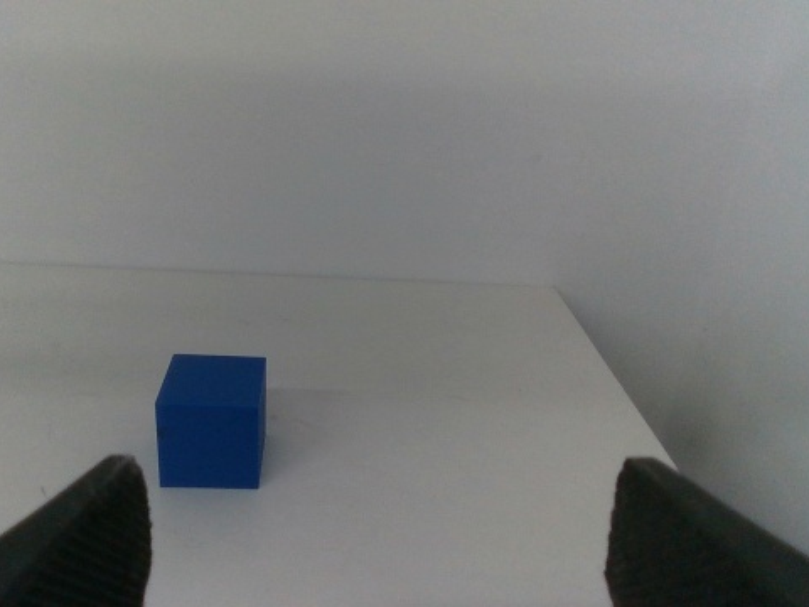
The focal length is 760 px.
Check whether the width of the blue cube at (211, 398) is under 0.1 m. Yes
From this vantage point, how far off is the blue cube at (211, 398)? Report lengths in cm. Roughly 37.6 cm
